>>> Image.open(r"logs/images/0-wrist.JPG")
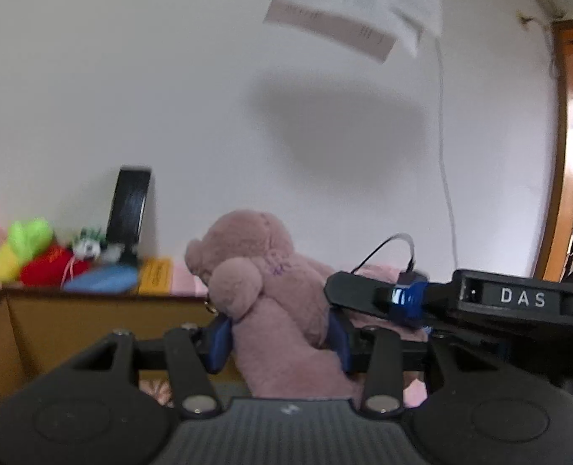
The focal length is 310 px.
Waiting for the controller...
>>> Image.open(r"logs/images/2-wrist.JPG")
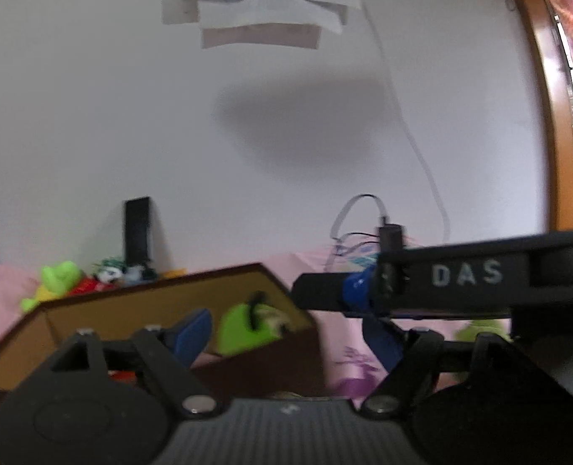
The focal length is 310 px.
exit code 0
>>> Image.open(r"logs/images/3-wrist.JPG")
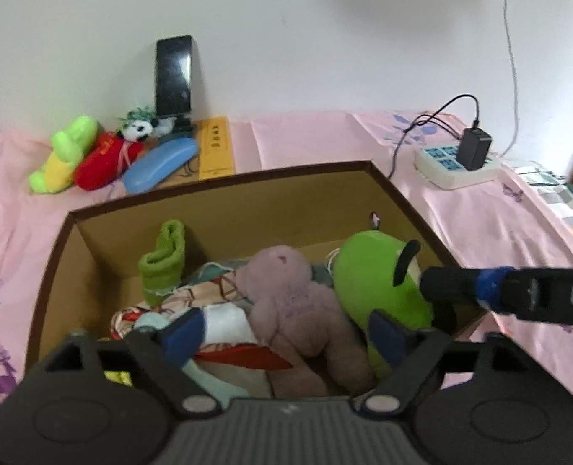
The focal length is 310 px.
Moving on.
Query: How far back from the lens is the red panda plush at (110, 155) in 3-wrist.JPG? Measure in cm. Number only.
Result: 47.4
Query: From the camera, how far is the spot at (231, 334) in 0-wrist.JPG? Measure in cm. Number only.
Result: 12.4
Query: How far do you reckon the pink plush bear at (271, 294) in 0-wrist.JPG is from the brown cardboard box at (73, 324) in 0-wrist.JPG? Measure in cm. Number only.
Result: 23.5
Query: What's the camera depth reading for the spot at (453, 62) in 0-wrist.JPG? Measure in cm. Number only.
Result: 73.7
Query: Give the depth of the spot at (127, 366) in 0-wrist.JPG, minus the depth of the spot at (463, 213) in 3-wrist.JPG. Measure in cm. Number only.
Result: -34.1
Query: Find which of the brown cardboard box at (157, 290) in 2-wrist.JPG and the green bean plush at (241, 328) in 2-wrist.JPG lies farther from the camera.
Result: brown cardboard box
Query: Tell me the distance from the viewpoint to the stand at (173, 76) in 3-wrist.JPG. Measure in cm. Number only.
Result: 49.9
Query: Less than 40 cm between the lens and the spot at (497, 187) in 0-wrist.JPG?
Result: No
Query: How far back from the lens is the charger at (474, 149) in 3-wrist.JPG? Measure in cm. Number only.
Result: 41.7
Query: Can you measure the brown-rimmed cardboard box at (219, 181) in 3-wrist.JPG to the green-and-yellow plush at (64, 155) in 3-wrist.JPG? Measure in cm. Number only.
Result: 36.0
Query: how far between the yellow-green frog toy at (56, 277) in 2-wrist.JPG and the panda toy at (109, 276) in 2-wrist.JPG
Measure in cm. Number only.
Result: 12.6
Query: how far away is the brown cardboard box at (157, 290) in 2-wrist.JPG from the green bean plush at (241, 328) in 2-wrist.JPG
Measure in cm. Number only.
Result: 15.0
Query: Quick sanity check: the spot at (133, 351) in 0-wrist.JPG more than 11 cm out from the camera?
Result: No
